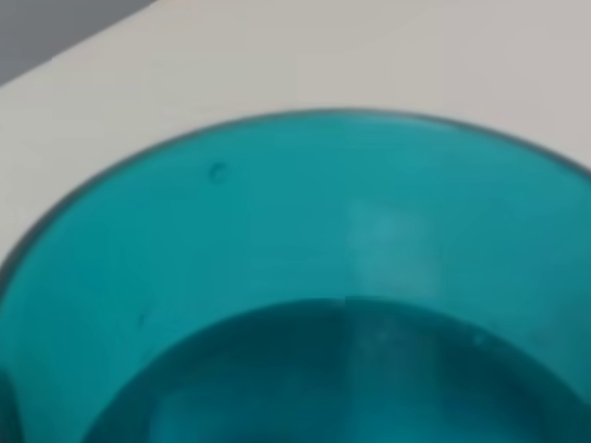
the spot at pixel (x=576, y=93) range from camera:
13.0 inches
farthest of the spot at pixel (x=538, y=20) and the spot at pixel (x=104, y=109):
The spot at pixel (x=538, y=20)
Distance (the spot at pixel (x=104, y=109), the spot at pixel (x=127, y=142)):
1.0 inches
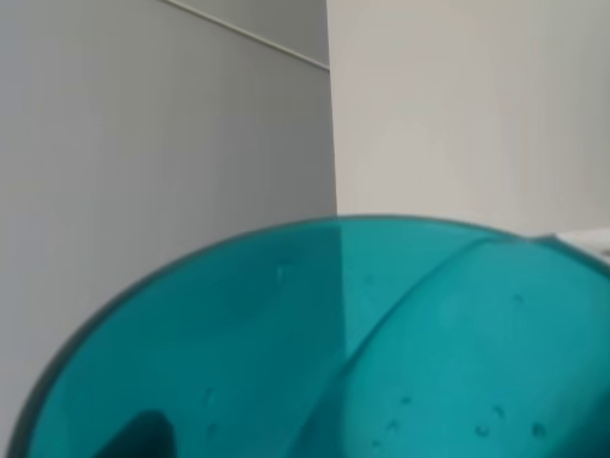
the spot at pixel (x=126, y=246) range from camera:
17.2 inches
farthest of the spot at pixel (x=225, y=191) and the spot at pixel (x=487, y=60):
The spot at pixel (x=225, y=191)
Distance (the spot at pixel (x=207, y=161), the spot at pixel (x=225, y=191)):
0.9 inches
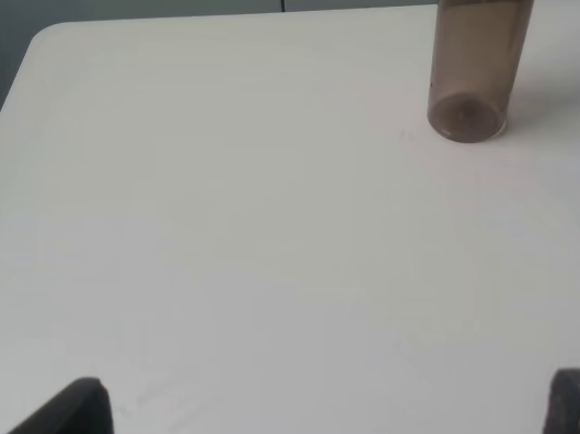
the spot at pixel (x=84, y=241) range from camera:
18.8 inches
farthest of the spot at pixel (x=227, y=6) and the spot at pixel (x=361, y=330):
The spot at pixel (x=227, y=6)
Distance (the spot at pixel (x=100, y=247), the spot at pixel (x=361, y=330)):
7.6 inches
